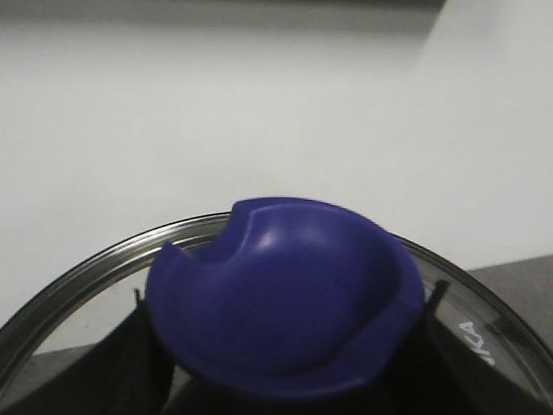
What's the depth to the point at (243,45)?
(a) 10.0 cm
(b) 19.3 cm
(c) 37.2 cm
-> c
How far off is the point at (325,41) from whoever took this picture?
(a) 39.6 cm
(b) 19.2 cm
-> a
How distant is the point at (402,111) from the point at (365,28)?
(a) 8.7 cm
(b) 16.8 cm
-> a
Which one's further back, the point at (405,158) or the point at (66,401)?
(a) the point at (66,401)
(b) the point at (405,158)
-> b
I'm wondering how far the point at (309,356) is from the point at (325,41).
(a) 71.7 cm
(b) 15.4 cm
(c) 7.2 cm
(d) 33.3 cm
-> d
